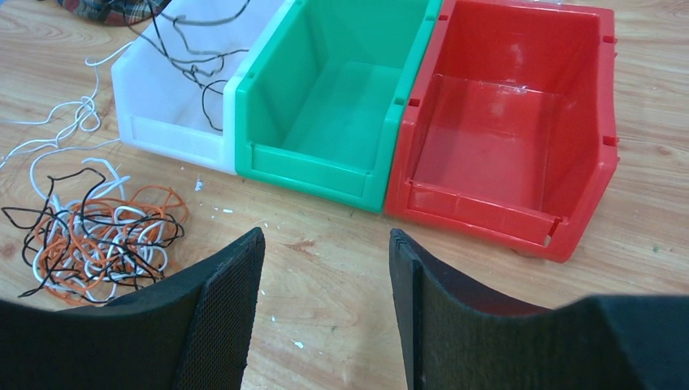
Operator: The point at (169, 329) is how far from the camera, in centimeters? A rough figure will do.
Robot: 7
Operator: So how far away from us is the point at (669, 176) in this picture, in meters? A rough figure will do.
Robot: 0.26
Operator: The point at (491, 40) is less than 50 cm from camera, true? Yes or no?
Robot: Yes
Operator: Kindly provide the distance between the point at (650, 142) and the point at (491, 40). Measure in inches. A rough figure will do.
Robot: 6
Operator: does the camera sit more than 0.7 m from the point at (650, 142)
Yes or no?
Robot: No
